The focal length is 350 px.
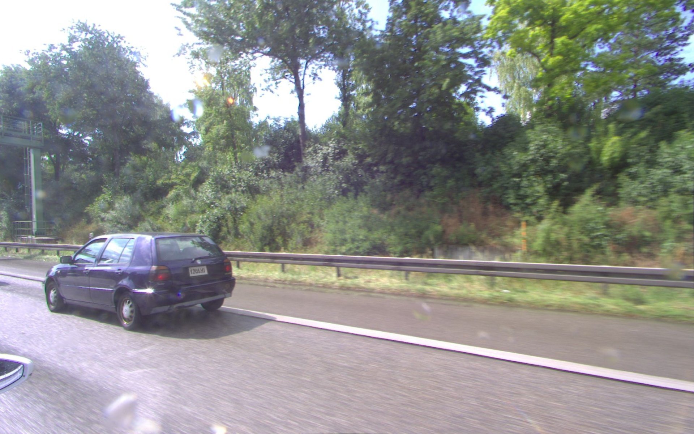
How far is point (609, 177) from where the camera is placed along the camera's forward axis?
34.9ft

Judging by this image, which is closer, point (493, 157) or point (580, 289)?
point (580, 289)

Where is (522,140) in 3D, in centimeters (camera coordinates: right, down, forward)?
(585, -269, 1188)

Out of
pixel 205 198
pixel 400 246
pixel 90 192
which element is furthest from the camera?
pixel 90 192

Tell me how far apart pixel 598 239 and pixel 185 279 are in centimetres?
975

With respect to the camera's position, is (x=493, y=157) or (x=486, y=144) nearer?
(x=493, y=157)

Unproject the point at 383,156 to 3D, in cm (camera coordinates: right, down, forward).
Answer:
(165, -292, 1614)

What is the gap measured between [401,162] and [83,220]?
2502 cm

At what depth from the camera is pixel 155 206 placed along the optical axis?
21.7 metres

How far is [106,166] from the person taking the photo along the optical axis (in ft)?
98.1

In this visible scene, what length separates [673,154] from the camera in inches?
393

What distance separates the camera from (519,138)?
1214 centimetres

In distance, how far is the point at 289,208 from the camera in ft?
54.3

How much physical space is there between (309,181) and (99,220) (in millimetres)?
18049

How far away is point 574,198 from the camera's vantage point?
1080cm

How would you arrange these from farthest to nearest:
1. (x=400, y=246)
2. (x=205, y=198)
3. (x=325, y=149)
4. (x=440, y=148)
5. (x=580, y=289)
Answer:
(x=205, y=198), (x=325, y=149), (x=440, y=148), (x=400, y=246), (x=580, y=289)

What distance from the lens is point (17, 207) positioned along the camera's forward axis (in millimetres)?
31314

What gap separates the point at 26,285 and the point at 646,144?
18.5 metres

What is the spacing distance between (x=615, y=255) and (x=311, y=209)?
10.9m

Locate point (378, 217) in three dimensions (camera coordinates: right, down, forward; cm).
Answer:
(120, -24, 1352)

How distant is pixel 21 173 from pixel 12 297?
32066mm

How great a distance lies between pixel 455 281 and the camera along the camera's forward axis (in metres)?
8.24

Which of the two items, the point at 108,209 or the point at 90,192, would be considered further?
the point at 90,192
